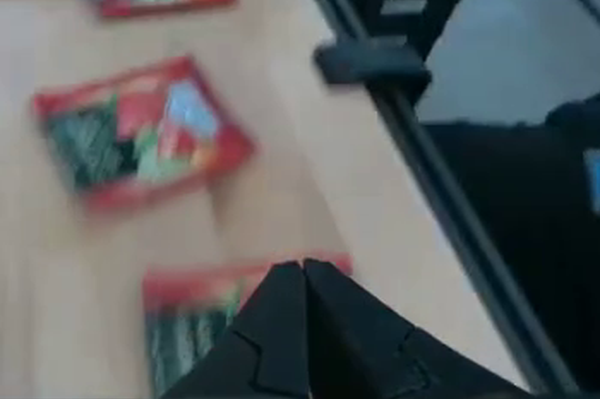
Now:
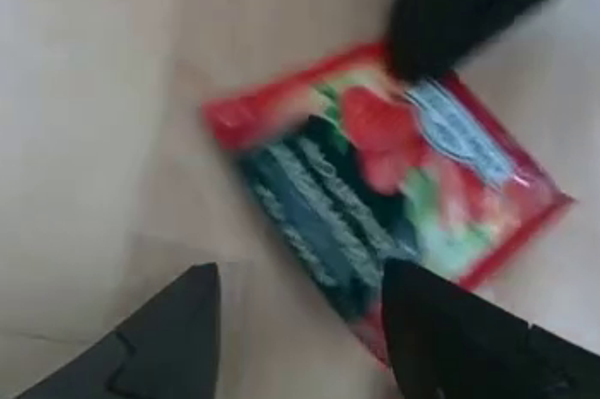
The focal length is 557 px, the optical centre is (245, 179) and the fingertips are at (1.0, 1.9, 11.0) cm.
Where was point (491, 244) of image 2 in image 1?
[196, 168]
